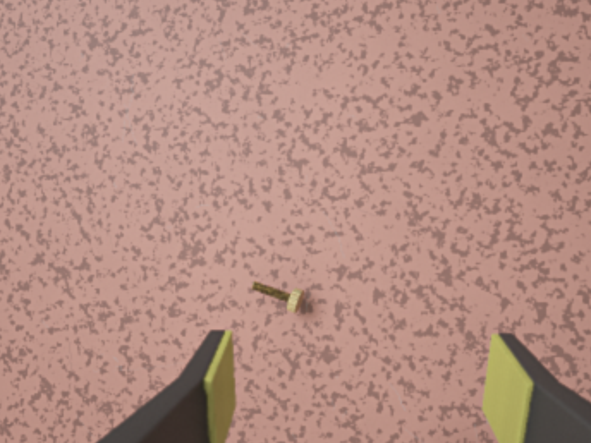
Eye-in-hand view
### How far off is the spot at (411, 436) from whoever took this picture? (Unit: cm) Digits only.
21.2

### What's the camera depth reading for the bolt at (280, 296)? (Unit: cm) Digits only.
22.6

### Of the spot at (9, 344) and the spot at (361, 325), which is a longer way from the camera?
spot at (9, 344)

